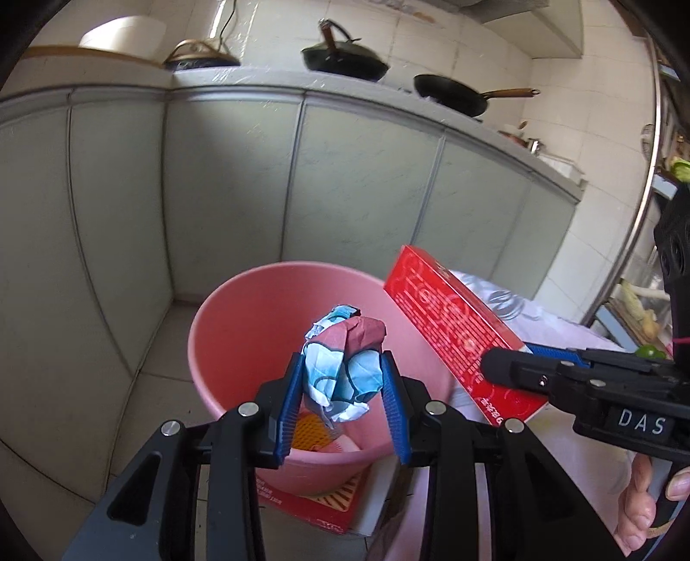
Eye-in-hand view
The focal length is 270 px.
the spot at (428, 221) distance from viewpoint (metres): 0.78
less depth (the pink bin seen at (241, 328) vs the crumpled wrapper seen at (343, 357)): crumpled wrapper
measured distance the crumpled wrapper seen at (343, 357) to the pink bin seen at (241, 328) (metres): 0.19
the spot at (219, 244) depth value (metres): 0.73
